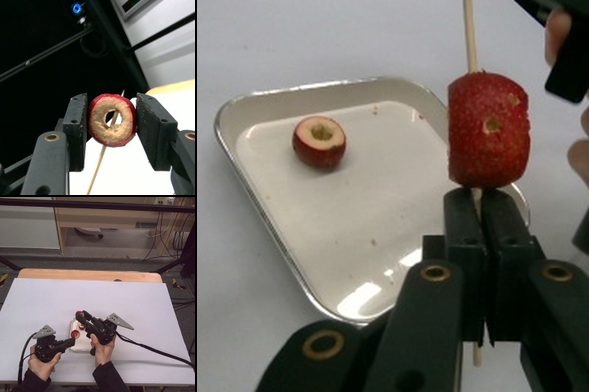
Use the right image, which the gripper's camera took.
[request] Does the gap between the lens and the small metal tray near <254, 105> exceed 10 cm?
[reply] yes
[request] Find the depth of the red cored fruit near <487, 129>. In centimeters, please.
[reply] 8.4 cm
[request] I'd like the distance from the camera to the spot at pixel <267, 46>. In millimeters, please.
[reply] 273 mm
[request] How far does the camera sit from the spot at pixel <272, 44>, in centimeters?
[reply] 27.6 cm
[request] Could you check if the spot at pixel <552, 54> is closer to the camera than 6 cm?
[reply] no
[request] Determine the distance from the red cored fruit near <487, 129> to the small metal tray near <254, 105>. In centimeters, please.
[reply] 16.9 cm
